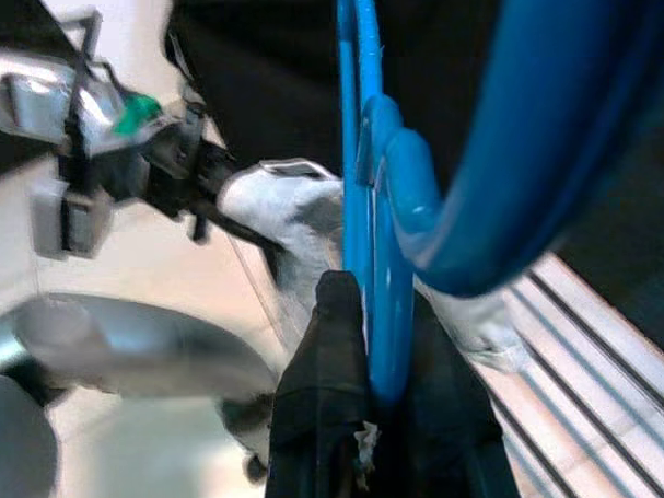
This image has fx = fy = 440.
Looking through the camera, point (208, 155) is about 327 millimeters away.
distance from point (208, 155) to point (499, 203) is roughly 290 millimeters
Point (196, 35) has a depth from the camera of 372 millimeters.
